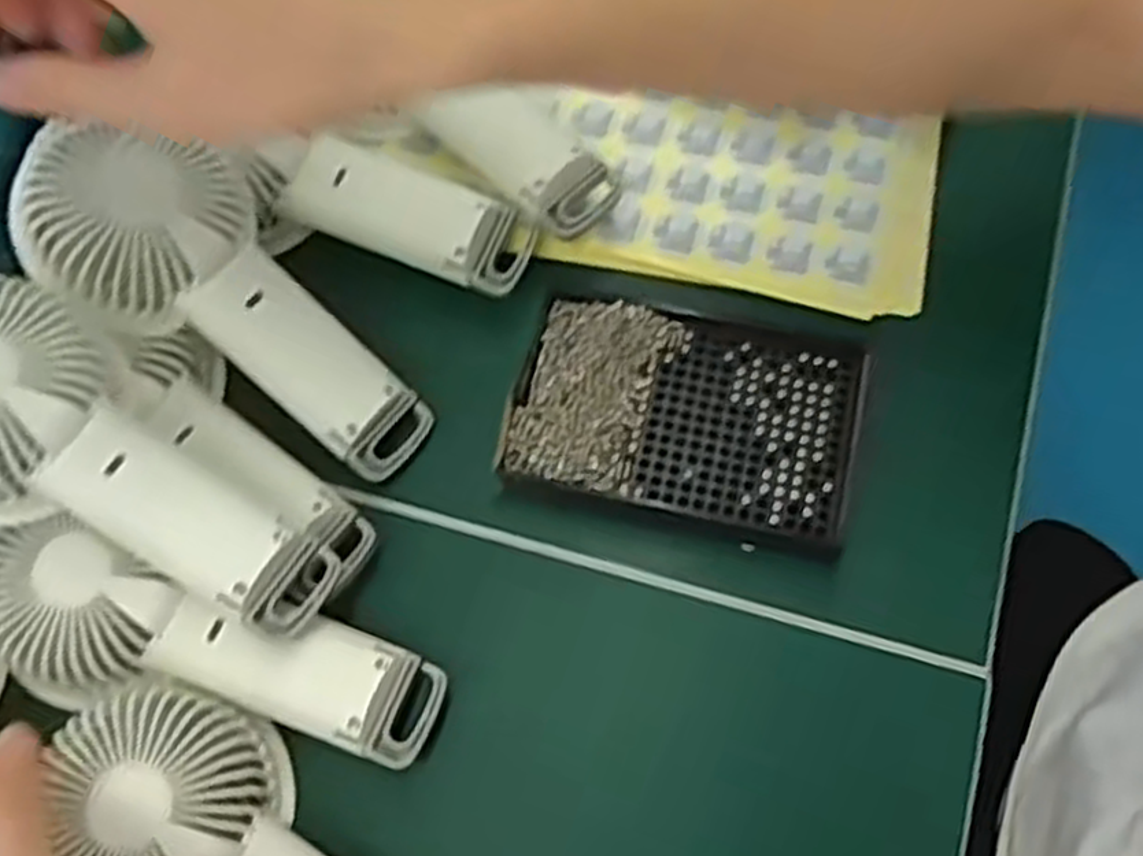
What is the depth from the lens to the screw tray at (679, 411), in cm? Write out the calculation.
Opposite edges: (515, 388), (854, 452)
True size across the line of sight ≈ 14.4 cm
Size in pixels = √((854 − 515)² + (452 − 388)²) = 345 px
Focal length ≈ 1050 px
Distance from the camera = focal length × true size ÷ size in pixels = 1050 × 14.4 ÷ 345 = 43.8 cm
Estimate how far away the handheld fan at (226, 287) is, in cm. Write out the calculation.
Opposite edges: (18, 171), (434, 424)
True size across the line of sight ≈ 19.7 cm
Size in pixels = √((434 − 18)² + (424 − 171)²) = 487 px
Distance from the camera = focal length × true size ÷ size in pixels = 1050 × 19.7 ÷ 487 = 42.5 cm
